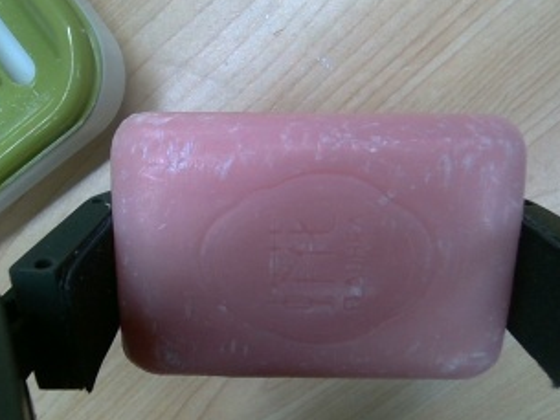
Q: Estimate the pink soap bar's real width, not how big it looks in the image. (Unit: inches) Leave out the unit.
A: 2
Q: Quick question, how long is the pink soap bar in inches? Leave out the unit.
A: 3
